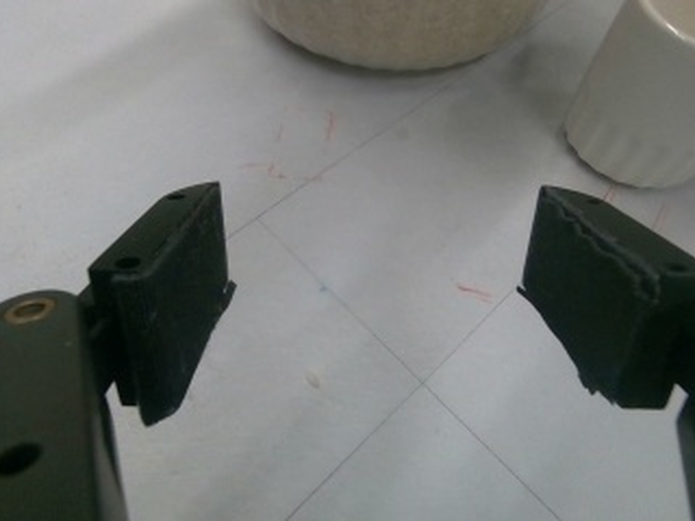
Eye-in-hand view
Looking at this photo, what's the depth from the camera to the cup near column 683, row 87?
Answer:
~0.161 m
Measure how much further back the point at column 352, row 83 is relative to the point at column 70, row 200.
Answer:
~0.041 m
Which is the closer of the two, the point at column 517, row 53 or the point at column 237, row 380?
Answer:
the point at column 237, row 380
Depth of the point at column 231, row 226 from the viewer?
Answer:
~0.191 m
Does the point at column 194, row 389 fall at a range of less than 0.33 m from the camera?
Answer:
yes
